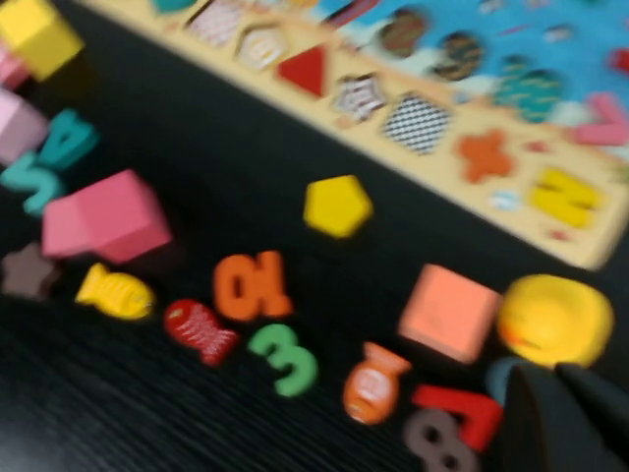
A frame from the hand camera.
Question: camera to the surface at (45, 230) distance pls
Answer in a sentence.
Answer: The range from the camera to the surface at (45, 230) is 14.5 in.

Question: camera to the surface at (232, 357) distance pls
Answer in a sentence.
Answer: The range from the camera to the surface at (232, 357) is 13.6 in.

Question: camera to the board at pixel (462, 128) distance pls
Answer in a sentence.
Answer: The range from the camera to the board at pixel (462, 128) is 14.7 in.

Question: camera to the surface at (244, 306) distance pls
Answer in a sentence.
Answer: The range from the camera to the surface at (244, 306) is 13.5 in.

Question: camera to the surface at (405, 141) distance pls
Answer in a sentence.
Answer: The range from the camera to the surface at (405, 141) is 14.9 in.

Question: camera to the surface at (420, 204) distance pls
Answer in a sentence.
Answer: The range from the camera to the surface at (420, 204) is 14.3 in.

